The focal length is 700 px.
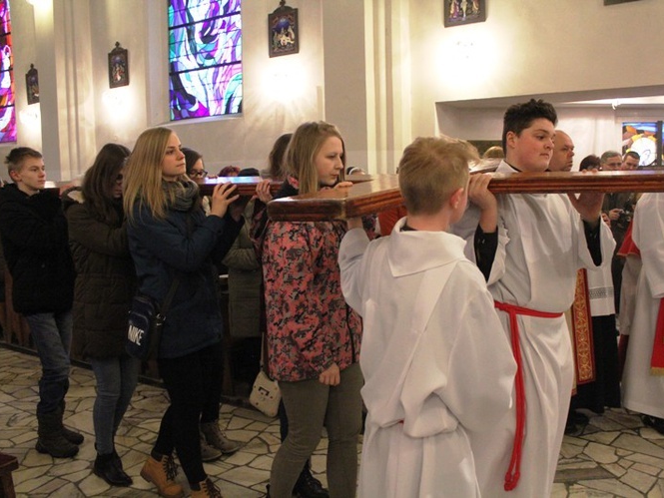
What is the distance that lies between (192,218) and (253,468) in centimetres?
165

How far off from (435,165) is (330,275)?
1064mm

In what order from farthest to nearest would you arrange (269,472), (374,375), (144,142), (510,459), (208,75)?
(208,75), (269,472), (144,142), (510,459), (374,375)

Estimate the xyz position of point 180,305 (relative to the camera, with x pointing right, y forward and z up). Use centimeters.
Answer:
(-69, 323, -26)

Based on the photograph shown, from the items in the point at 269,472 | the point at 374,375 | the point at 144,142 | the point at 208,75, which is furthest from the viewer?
the point at 208,75

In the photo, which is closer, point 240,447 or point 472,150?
point 472,150

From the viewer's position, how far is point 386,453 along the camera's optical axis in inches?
82.0

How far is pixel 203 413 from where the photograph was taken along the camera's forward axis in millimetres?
4212

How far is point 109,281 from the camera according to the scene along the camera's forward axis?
370 cm

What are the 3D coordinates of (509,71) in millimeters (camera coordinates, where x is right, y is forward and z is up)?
(2048, 8096, 2048)

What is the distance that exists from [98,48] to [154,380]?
27.5 feet

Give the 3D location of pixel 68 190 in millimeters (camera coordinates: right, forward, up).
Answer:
(-1501, 4028, 335)

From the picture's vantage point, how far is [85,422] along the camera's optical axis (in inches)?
195

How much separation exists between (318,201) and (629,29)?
6612mm

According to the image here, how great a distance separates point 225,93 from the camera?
1118 cm

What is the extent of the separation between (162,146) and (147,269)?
572 mm

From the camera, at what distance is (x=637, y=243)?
4.45m

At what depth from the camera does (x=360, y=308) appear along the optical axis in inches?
88.6

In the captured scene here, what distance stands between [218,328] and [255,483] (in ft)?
3.39

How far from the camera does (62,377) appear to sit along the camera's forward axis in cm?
435

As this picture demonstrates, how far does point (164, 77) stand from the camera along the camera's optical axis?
38.7 ft

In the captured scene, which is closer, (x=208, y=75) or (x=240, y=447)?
(x=240, y=447)
